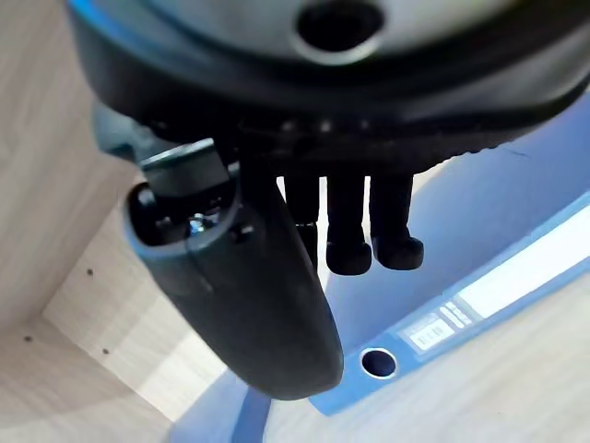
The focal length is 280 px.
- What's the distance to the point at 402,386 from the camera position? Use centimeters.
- The camera is 19.1cm from the point at 402,386.
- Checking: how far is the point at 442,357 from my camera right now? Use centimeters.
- The point at 442,357 sits about 18.2cm away.
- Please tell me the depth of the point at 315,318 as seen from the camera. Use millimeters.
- The point at 315,318 sits about 70mm away.
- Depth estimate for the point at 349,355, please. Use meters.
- I'd say 0.203m.
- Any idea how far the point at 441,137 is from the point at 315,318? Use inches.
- Somewhere around 2.0in.
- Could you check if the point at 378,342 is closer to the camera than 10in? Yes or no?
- Yes
